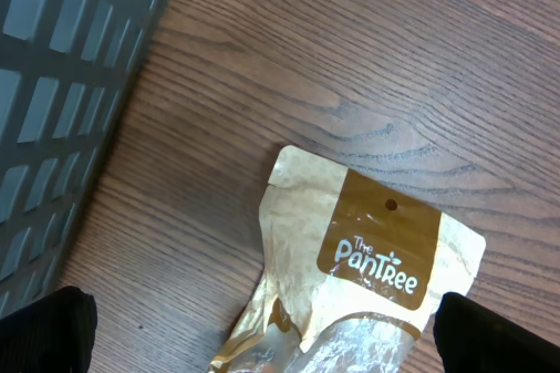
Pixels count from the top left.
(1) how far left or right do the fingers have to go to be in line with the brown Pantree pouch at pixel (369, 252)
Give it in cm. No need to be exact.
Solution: 6cm right
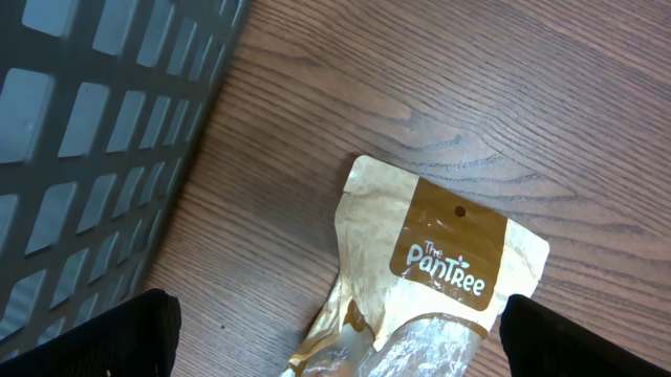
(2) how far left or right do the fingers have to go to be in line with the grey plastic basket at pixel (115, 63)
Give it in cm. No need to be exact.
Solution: 7cm left
